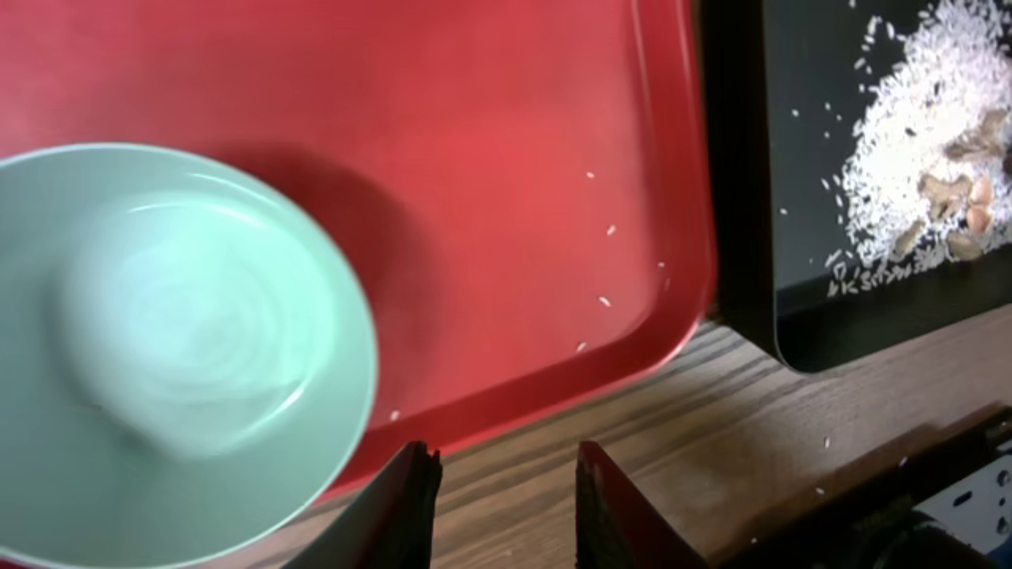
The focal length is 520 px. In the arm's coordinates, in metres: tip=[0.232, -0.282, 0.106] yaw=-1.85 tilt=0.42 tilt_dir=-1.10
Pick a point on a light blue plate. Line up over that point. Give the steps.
Light blue plate: at (111, 504)
Spot straight below the gripper: (414, 321)
Offset right in the image: about -0.100 m
Offset up in the image: about -0.048 m
Image right, in the arm's axes = (cos(yaw), sin(yaw)) = (cos(-1.85), sin(-1.85)) = (-0.276, -0.961)
Image up, in the arm's axes = (-sin(yaw), cos(yaw)) = (0.961, -0.276)
Move = offset right * image right + offset up * image up = -0.100 * (-0.276, -0.961) + (-0.048) * (0.961, -0.276) = (-0.019, 0.109) m
Goal = tip + move = (0.232, -0.282) + (-0.019, 0.109) = (0.213, -0.173) m
Distance to move = sqrt((-0.019)^2 + 0.109^2) = 0.111 m
Lined up before moving (within 0.02 m)? 0.111 >= 0.02, so no
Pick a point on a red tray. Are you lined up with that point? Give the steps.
Red tray: at (476, 128)
Spot straight below the gripper: (414, 321)
Offset right in the image: about 0.026 m
Offset up in the image: about 0.074 m
Image right, in the arm's axes = (cos(yaw), sin(yaw)) = (cos(-1.85), sin(-1.85)) = (-0.276, -0.961)
Image up, in the arm's axes = (-sin(yaw), cos(yaw)) = (0.961, -0.276)
Move = offset right * image right + offset up * image up = 0.026 * (-0.276, -0.961) + 0.074 * (0.961, -0.276) = (0.064, -0.045) m
Goal = tip + move = (0.232, -0.282) + (0.064, -0.045) = (0.296, -0.327) m
Distance to move = sqrt(0.064^2 + (-0.045)^2) = 0.078 m
Lined up (within 0.02 m)? 0.078 >= 0.02, so no
